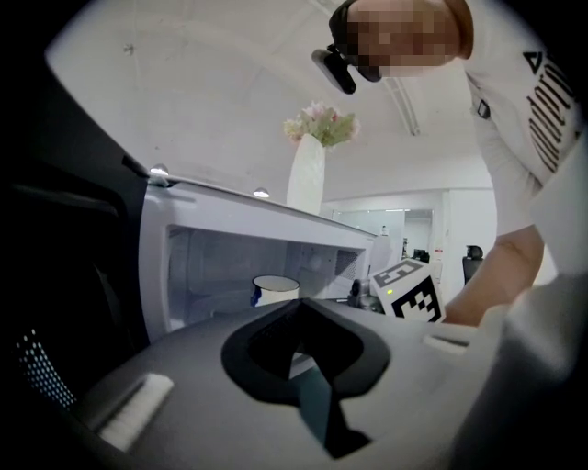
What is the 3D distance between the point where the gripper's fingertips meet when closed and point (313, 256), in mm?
227

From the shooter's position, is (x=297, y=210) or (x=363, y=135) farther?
(x=363, y=135)

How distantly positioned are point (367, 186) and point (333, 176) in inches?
41.71

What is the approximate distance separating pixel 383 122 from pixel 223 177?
20.138 feet

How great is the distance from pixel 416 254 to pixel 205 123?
844.1cm

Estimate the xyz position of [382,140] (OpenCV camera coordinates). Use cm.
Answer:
(199.9, -215.8, 255.4)

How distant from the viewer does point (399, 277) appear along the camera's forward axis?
0.13m

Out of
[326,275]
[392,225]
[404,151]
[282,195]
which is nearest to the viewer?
[326,275]

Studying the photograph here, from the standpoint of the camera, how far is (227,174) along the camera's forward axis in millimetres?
5376

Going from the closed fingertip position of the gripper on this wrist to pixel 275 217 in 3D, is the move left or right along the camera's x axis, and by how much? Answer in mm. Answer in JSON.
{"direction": "left", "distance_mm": 27}

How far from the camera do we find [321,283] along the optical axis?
309mm

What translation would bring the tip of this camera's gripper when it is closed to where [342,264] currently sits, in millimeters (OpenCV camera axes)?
(86, 11, 163)

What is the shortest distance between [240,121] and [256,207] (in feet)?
13.02

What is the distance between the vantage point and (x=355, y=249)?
0.25 metres

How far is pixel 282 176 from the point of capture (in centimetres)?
523.8

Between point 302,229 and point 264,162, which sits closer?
point 302,229

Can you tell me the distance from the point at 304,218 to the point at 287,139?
405.9cm

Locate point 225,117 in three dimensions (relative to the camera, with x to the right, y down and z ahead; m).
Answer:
(-1.688, -2.777, 2.495)

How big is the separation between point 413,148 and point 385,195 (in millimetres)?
1187

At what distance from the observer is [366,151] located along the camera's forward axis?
288.4 centimetres

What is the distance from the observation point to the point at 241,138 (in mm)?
3287

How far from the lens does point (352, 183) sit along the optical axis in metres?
3.21

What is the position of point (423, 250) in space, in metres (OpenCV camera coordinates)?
(5.146, 0.683, 4.455)

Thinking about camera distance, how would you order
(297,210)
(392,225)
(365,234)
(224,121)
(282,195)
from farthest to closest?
(282,195), (392,225), (224,121), (365,234), (297,210)

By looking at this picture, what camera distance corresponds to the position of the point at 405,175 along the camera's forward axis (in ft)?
7.32

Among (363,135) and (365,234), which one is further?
(363,135)

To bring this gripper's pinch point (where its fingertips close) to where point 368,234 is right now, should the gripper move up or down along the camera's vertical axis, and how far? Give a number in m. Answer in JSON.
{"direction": "up", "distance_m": 0.051}
